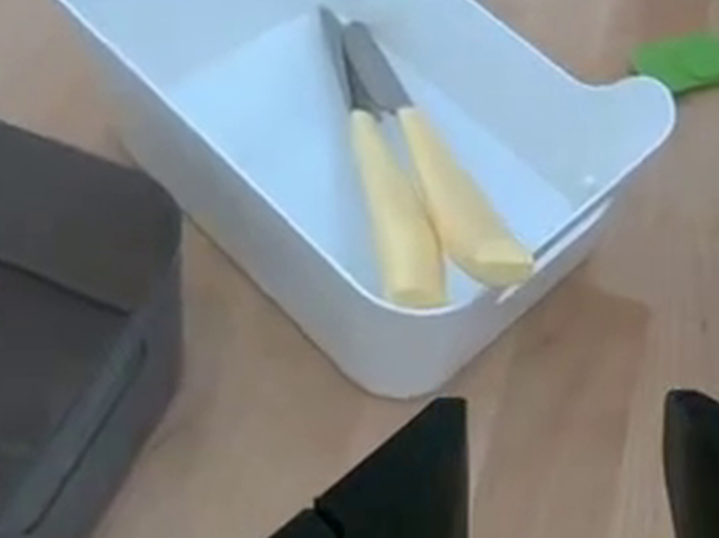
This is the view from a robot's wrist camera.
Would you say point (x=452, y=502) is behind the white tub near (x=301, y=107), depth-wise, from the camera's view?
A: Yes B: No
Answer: B
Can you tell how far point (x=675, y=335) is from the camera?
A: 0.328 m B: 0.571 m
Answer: A
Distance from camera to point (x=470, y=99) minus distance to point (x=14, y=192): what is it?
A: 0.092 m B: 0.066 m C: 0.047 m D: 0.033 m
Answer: B
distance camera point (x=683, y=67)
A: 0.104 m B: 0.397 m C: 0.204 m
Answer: B
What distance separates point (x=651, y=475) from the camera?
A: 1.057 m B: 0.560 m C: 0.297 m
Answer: C
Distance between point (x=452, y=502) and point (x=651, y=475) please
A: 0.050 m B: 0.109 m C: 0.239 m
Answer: C
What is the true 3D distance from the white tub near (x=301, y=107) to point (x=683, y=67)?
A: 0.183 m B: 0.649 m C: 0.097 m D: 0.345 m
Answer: A
